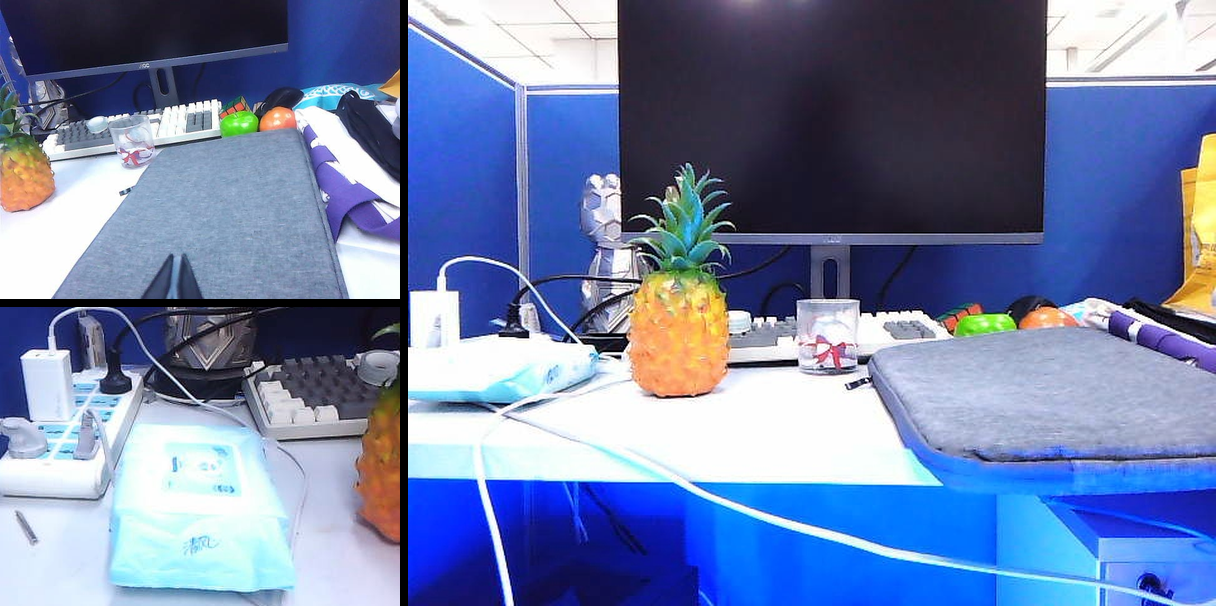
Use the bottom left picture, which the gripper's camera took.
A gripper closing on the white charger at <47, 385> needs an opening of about 4.9 centimetres.
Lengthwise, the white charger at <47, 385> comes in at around 7.5 centimetres.
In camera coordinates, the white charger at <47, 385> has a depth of 51.6 centimetres.
